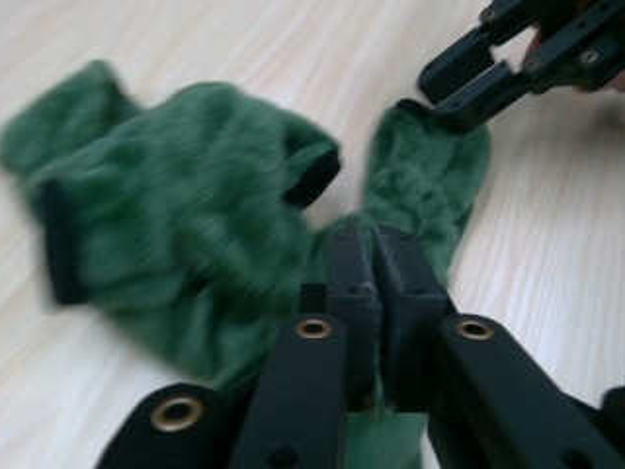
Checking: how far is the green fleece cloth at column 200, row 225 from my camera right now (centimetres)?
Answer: roughly 16.7 centimeters
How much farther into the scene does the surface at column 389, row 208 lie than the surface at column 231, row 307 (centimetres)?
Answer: roughly 3.3 centimeters
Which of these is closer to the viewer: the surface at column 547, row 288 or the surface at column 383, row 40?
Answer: the surface at column 547, row 288
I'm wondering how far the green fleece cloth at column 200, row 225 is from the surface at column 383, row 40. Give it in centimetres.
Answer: roughly 22.6 centimeters
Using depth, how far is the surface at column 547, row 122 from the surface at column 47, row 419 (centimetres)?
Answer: roughly 32.9 centimeters
